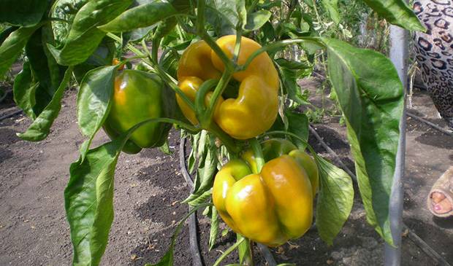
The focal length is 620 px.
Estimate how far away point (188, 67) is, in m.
0.527
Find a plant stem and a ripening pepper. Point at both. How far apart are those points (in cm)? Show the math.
Plant stem: pixel (276, 47), depth: about 52.0 cm
Ripening pepper: pixel (267, 196), depth: about 50.9 cm
Gap across the image: about 12.5 cm
Depth gap = 52.0 - 50.9 = 1.1 cm
Straight-line distance = sqrt(gap across the image^2 + depth gap^2) = sqrt(12.5^2 + 1.1^2) = 12.5 cm
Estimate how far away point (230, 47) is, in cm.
49.5
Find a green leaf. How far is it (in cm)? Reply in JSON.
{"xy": [369, 122], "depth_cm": 45.3}
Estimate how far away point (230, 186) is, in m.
0.522
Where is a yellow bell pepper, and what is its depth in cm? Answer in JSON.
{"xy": [250, 87], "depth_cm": 49.7}
